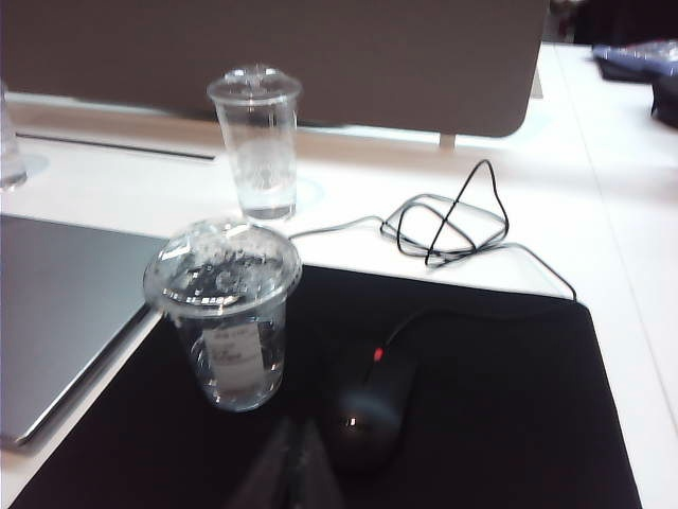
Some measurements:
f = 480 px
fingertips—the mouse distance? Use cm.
21.8cm.

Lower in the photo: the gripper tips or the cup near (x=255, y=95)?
The gripper tips.

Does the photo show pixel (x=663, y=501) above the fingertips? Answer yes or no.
No.

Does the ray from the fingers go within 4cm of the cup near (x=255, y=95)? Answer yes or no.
No.

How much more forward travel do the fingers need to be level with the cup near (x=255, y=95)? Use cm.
41.4cm.

